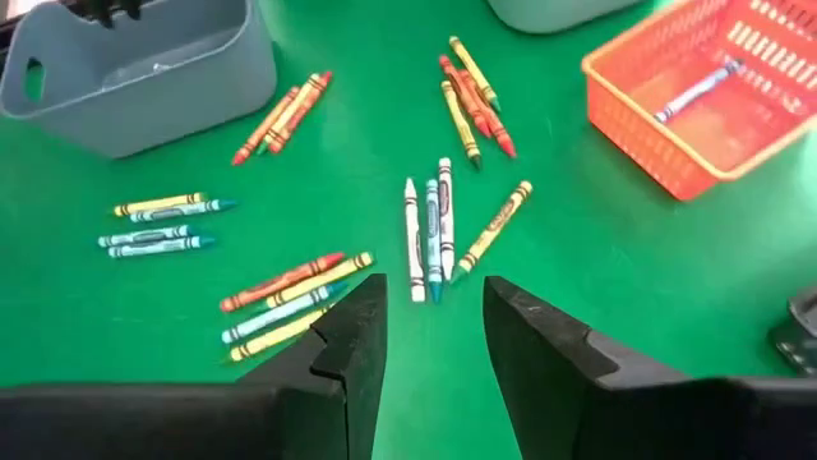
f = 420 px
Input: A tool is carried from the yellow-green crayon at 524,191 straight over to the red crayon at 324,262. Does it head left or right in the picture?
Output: Left.
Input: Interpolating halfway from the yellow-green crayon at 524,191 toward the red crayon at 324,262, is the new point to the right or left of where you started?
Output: Left.
